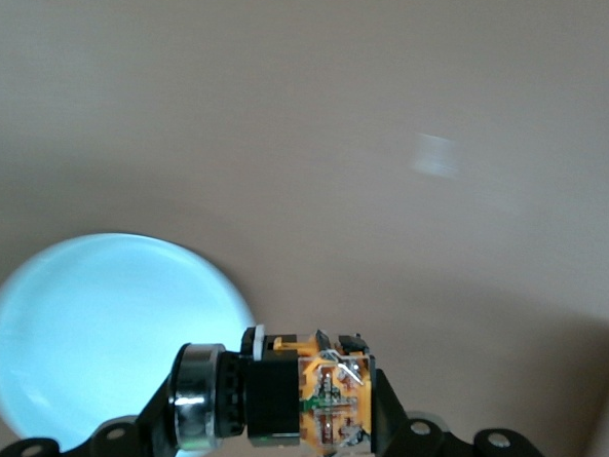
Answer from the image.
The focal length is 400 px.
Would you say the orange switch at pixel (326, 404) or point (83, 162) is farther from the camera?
point (83, 162)
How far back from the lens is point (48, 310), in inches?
11.3 inches
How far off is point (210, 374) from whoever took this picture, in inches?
5.1 inches
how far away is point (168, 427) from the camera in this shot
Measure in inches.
5.1 inches
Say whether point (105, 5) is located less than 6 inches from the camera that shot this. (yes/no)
no
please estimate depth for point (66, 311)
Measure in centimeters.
28.7 centimeters
